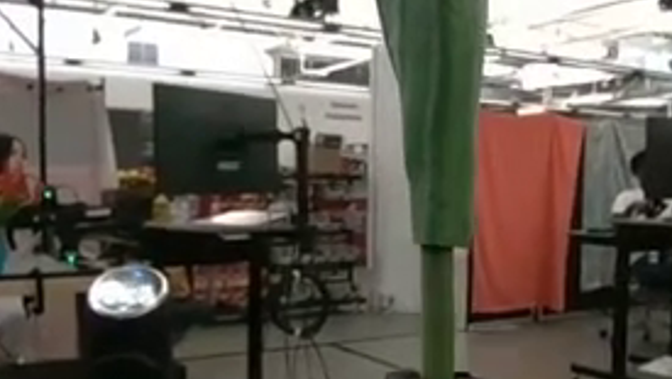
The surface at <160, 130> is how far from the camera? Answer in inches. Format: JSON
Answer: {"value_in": 119.5}
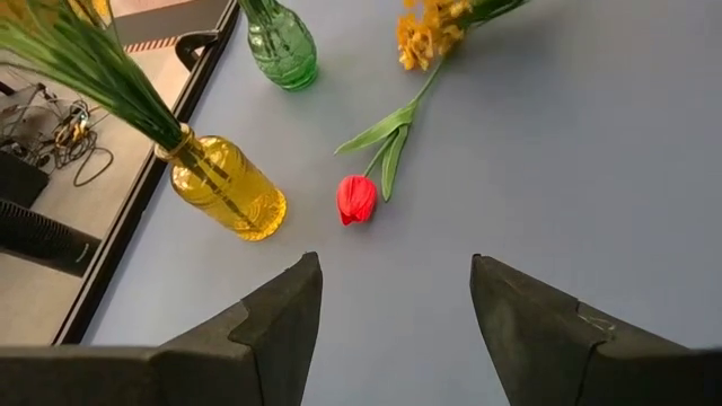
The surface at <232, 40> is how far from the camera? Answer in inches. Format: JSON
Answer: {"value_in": 22.4}
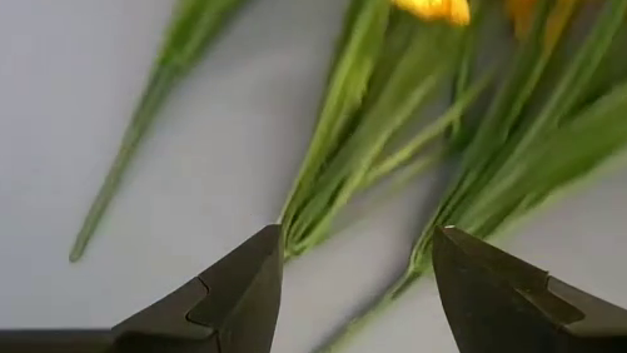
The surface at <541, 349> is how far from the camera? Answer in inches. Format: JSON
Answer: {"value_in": 2.5}
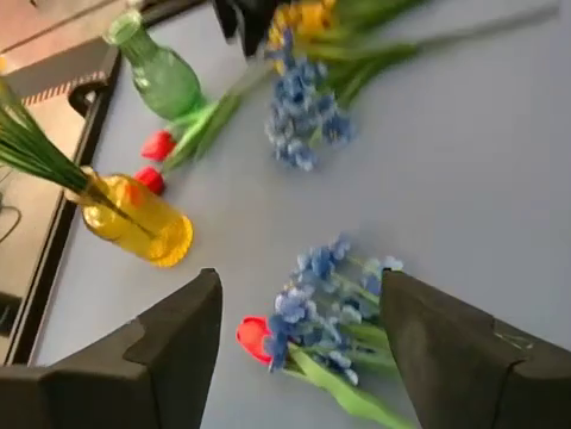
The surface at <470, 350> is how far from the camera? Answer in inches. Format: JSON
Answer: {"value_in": 2.7}
